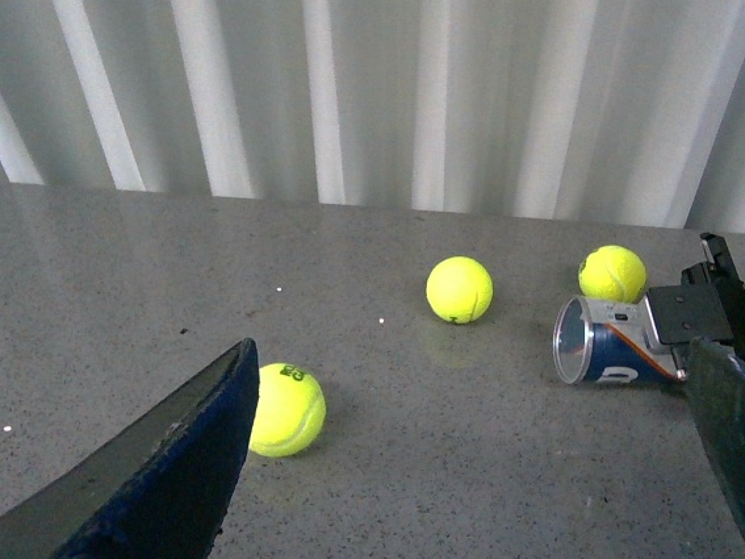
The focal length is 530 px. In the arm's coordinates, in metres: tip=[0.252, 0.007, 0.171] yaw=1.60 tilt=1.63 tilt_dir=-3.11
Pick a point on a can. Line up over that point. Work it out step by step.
Can: at (599, 341)
Going straight down, the gripper lands: below the image
Gap right in the image ≈ 0.132 m
Gap up in the image ≈ 0.241 m
Image right, in the arm's axes = (cos(yaw), sin(yaw)) = (cos(1.60), sin(1.60)) = (-0.029, 1.000)
Image up, in the arm's axes = (-sin(yaw), cos(yaw)) = (-1.000, -0.029)
Move = gap right * image right + gap up * image up = 0.132 * (-0.029, 1.000) + 0.241 * (-1.000, -0.029) = (-0.245, 0.125) m
New position = tip + move = (0.252, 0.007) + (-0.245, 0.125) = (0.007, 0.132) m
Distance to move = sqrt((-0.245)^2 + 0.125^2) = 0.275 m
Lined up already (within 0.02 m)? 0.275 >= 0.02, so no
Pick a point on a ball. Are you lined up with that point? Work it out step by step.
Ball: at (460, 286)
Going straight down, the gripper lands: below the image
Gap right in the image ≈ 0.036 m
Gap up in the image ≈ 0.354 m
Image right, in the arm's axes = (cos(yaw), sin(yaw)) = (cos(1.60), sin(1.60)) = (-0.029, 1.000)
Image up, in the arm's axes = (-sin(yaw), cos(yaw)) = (-1.000, -0.029)
Move = gap right * image right + gap up * image up = 0.036 * (-0.029, 1.000) + 0.354 * (-1.000, -0.029) = (-0.355, 0.026) m
New position = tip + move = (0.252, 0.007) + (-0.355, 0.026) = (-0.103, 0.033) m
Distance to move = sqrt((-0.355)^2 + 0.026^2) = 0.356 m
Lined up (within 0.02 m)? 0.356 >= 0.02, so no
